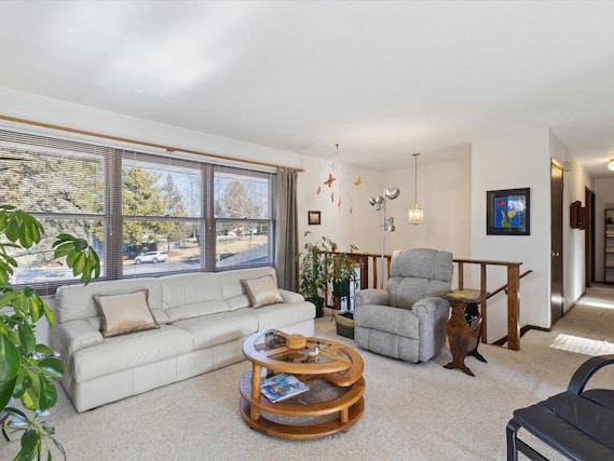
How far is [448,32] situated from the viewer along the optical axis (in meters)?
2.05

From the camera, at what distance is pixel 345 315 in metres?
4.23

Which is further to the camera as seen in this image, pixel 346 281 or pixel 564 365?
pixel 346 281

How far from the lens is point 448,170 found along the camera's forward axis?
5898 mm

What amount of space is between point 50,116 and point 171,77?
1.38m

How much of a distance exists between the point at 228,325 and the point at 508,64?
123 inches

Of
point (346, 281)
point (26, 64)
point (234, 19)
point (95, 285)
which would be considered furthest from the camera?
point (346, 281)

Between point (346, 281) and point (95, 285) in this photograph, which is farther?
point (346, 281)

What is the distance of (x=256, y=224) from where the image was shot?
481cm

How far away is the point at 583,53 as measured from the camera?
7.47ft

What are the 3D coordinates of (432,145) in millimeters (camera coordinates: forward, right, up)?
(4718, 1783, 1214)

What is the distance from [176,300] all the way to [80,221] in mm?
1227

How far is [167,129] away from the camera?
12.7 ft

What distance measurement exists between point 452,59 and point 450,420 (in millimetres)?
2490

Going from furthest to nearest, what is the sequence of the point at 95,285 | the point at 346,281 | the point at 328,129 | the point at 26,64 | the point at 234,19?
the point at 346,281 > the point at 328,129 > the point at 95,285 > the point at 26,64 > the point at 234,19

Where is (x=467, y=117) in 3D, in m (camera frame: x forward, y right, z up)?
(3.57, 1.73, 1.22)

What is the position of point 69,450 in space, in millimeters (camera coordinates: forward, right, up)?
(1942, -1385, -1285)

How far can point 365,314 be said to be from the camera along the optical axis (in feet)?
11.1

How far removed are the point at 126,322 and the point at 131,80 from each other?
199 centimetres

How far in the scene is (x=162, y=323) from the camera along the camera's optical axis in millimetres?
3131

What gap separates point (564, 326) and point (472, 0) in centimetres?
441

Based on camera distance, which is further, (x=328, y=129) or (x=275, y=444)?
(x=328, y=129)

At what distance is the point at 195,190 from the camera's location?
4190 mm
